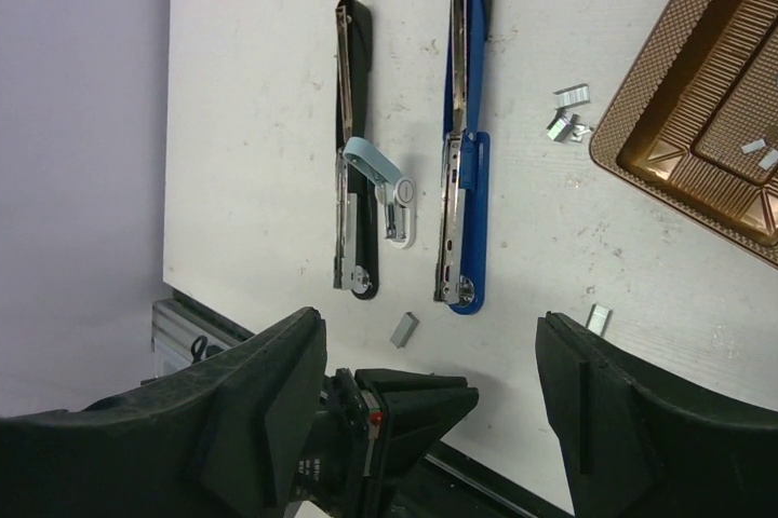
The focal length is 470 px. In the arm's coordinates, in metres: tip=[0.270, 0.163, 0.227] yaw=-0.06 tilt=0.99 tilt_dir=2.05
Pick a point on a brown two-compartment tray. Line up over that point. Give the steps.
Brown two-compartment tray: at (750, 130)
Where the gripper would land: (630, 265)
Gap right in the image ≈ 0.067 m
Gap up in the image ≈ 0.084 m
Image right, in the arm's axes = (cos(yaw), sin(yaw)) = (cos(-0.06), sin(-0.06)) = (0.998, -0.060)
Image up, in the arm's axes = (-sin(yaw), cos(yaw)) = (0.060, 0.998)
Move = gap right × image right + gap up × image up = 0.067 × (0.998, -0.060) + 0.084 × (0.060, 0.998) = (0.072, 0.080) m
Target = tip + move = (0.270, 0.163) + (0.072, 0.080) = (0.342, 0.243) m
Length of the move = √(0.072² + 0.080²) = 0.108 m
Lined up to begin with (within 0.02 m)? 0.108 ≥ 0.02, so no
